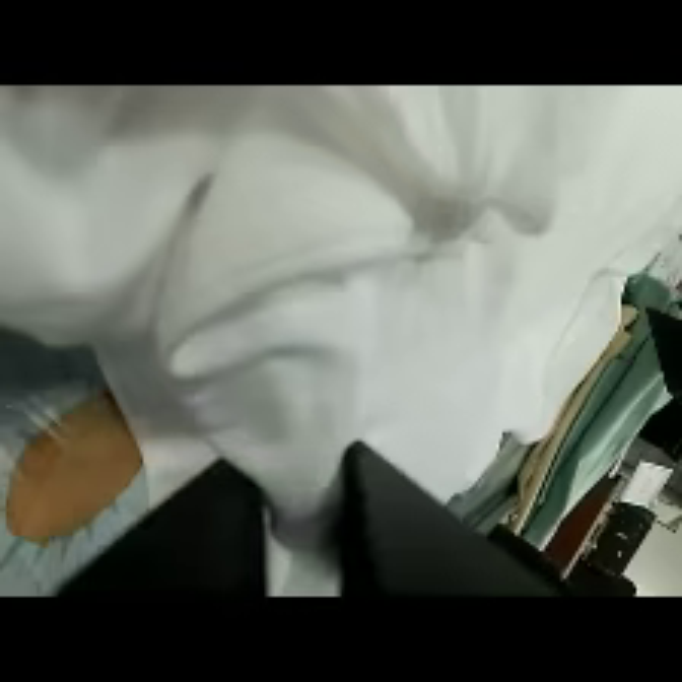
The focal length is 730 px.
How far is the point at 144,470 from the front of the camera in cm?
17.8

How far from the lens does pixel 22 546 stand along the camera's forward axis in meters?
0.16

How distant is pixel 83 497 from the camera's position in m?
0.17

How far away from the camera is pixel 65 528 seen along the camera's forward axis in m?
0.17

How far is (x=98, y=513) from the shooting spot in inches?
6.82

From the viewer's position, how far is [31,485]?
152 millimetres

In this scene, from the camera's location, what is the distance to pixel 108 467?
0.17 m

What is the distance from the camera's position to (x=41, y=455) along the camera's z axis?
150mm

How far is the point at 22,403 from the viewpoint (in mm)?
139

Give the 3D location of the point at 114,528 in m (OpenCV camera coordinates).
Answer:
(-0.050, 0.043, 0.181)

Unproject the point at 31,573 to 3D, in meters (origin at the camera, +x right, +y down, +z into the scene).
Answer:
(-0.064, 0.050, 0.165)

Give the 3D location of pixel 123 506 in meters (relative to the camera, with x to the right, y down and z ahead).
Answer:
(-0.048, 0.038, 0.180)
